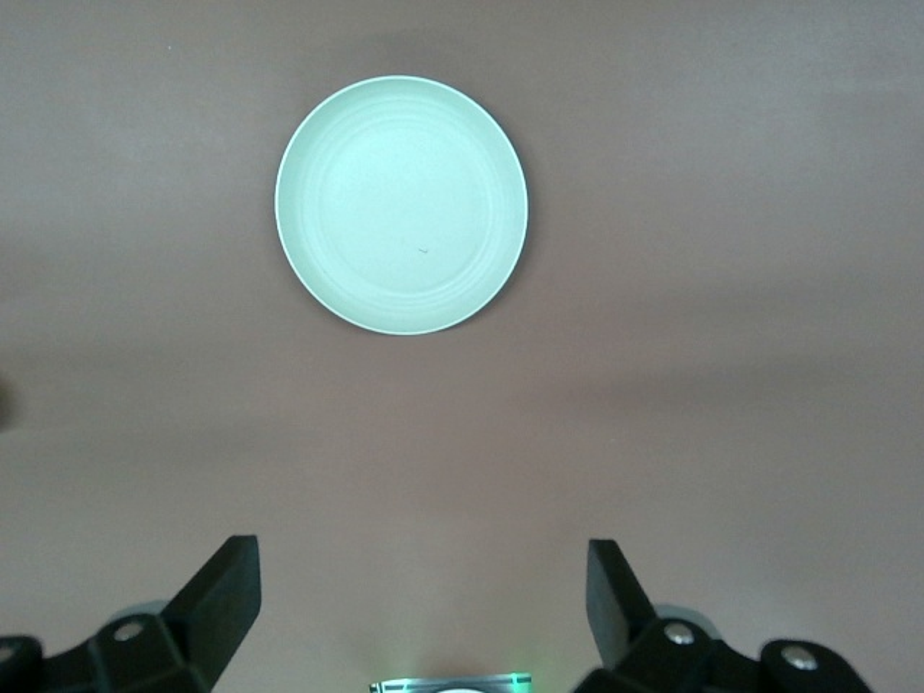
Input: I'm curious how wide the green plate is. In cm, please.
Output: About 22.7 cm.
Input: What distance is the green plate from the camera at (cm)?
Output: About 51.9 cm.
